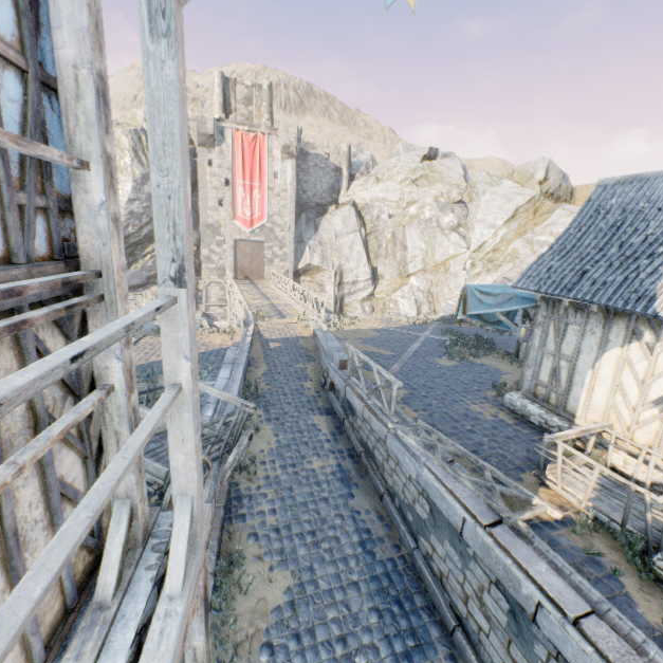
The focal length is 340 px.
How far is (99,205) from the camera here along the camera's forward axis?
9.10 feet

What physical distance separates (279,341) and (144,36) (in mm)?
13819

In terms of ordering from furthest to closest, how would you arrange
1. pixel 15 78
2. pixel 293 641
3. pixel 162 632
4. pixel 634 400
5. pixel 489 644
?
pixel 634 400, pixel 293 641, pixel 489 644, pixel 162 632, pixel 15 78

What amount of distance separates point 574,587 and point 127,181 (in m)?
36.1

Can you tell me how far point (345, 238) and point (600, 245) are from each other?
29.3m

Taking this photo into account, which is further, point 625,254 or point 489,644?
point 625,254

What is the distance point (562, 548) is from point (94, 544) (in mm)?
6300

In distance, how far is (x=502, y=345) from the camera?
16317 millimetres

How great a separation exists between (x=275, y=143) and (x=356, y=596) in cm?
3468

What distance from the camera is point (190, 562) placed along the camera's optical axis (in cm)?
355

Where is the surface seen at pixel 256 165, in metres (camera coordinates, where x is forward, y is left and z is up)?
(31.80, 7.09, 15.72)

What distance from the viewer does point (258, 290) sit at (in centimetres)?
2822

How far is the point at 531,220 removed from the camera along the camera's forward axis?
95.8 feet

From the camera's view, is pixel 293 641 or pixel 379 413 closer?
pixel 293 641

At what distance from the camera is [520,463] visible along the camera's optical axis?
7.26 m

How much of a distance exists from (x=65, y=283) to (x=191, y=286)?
0.97 metres

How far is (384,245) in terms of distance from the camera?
35709 mm

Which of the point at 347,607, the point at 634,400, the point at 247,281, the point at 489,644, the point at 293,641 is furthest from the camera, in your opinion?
the point at 247,281

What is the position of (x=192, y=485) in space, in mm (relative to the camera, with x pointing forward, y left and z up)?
(3583, 1462, -1624)

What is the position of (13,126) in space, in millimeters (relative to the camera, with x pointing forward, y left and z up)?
(2263, 2144, 1385)

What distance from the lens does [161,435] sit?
6274 millimetres

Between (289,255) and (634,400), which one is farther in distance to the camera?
(289,255)

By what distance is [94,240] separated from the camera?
284 cm
